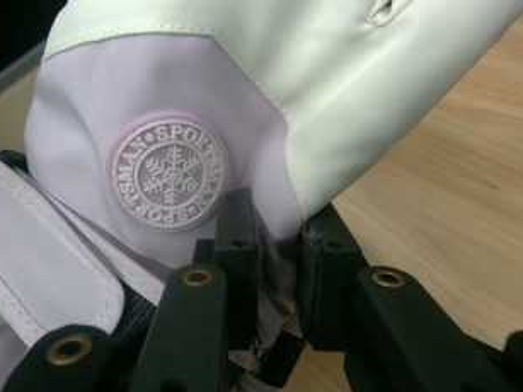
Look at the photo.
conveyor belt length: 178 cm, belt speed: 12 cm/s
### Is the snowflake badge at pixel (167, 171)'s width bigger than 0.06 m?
No

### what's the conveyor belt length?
178 cm

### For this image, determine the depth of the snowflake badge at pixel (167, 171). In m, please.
0.085 m

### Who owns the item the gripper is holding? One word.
Unknown

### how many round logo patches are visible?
There is one round logo patch.

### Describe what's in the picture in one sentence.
Dark gripper jaws are pinching a white and pale lilac fabric item with a round snowflake logo, above a light wood-grain surface.

